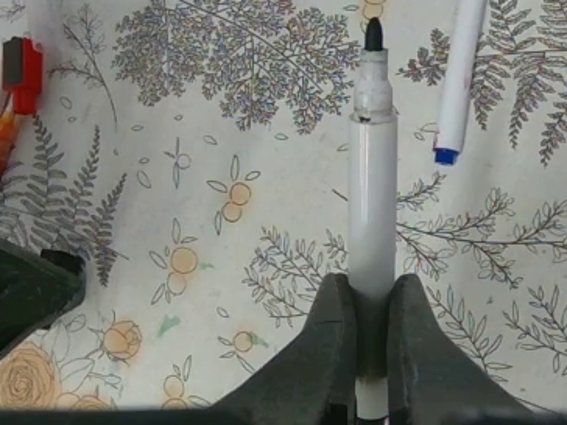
> depth of the surface at <7, 224>
(A) 33cm
(B) 19cm
(A)
> How far is the surface at <282, 296> located from the surface at <144, 341>?
(A) 7cm
(B) 4cm
(A)
> What's the camera's distance to the surface at <144, 341>?
(A) 29cm
(B) 57cm
(A)
> The surface at <179, 3> — depth?
(A) 19cm
(B) 30cm
(B)
> dist the surface at <97, 198> to the surface at <379, 221>?
(A) 112cm
(B) 21cm
(C) 64cm
(D) 37cm
(B)
> Looking at this photo, what's the depth of the surface at <97, 198>?
(A) 105cm
(B) 193cm
(C) 57cm
(D) 31cm
(D)
